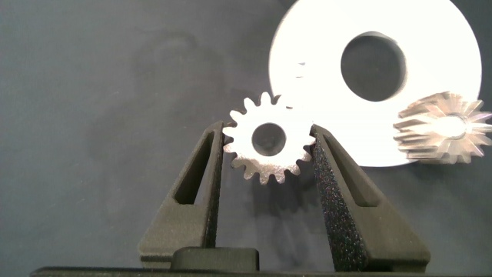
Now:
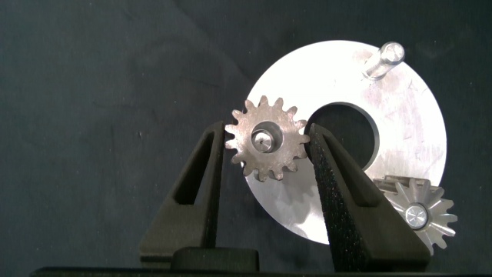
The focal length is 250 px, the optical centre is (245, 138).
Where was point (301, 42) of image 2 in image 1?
out of view
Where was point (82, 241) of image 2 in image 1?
[119, 159]
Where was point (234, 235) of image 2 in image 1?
hidden
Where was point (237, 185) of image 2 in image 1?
hidden
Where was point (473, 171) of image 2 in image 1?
out of view
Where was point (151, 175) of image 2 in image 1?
[189, 97]
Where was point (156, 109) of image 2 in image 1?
[195, 35]
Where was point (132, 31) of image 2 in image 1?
out of view
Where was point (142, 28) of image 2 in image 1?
out of view
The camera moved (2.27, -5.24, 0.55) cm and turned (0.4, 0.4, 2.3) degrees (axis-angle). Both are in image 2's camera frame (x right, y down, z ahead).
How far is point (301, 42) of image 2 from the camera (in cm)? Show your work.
Match in image 1: out of view, so can't triangulate
Depth by eye ≈ 17.9 cm
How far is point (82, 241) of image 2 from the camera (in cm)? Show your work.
Match in image 1: (119, 159)
Lens distortion: small
With the camera's turn undone = (119, 159) rotated by (-0.4, -0.4, -2.3) degrees = (118, 166)
Shift in y = 166 − 241 = -75 px
Pixels from centre = 166 − 138 = 28 px
Depth = (focal length × move down − pixels from centre × move ahead) ÷ shift = (250 × (-5.24) − 28 × 0.55) ÷ (-75) = (-1310 − 15.4) ÷ (-75) = -1325.4 ÷ (-75) = 17.7 cm
